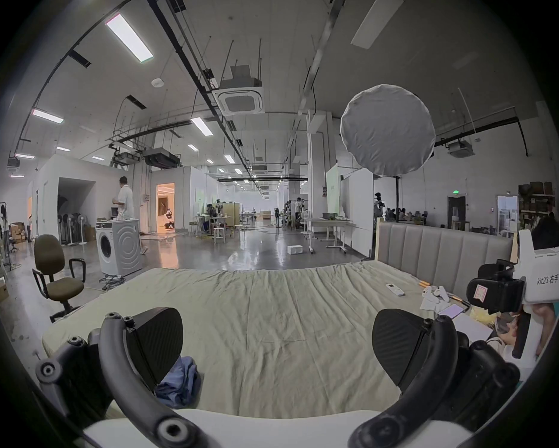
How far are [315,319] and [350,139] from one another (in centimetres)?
141.3

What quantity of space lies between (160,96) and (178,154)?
3013 mm

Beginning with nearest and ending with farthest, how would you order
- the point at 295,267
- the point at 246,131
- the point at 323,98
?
the point at 295,267
the point at 323,98
the point at 246,131

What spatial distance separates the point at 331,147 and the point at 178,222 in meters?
6.811

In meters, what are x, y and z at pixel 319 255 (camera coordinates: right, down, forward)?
(0.841, 0.658, 3.469)

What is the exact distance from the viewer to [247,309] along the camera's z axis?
70.2 cm

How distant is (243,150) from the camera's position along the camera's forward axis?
26.047ft

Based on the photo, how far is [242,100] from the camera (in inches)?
113.01

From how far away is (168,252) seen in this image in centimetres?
364.8

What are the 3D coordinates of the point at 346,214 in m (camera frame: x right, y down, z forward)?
(1.669, -0.242, 4.055)

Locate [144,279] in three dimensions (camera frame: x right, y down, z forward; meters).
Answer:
(-0.935, 0.384, 0.890)

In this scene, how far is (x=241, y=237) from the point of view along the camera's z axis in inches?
220.56

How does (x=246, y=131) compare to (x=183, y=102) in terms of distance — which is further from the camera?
(x=246, y=131)

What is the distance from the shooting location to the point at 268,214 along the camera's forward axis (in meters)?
7.369

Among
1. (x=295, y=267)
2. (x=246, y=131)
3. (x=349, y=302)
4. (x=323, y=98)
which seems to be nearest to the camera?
(x=349, y=302)

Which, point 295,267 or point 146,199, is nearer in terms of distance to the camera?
point 295,267

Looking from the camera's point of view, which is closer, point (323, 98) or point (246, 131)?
point (323, 98)

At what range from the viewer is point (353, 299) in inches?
29.81

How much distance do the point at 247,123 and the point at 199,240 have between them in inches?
204.96

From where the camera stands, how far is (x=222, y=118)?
4352 mm

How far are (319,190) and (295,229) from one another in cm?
196.2

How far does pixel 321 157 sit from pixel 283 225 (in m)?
3.204

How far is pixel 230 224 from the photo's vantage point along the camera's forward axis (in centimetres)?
669.9
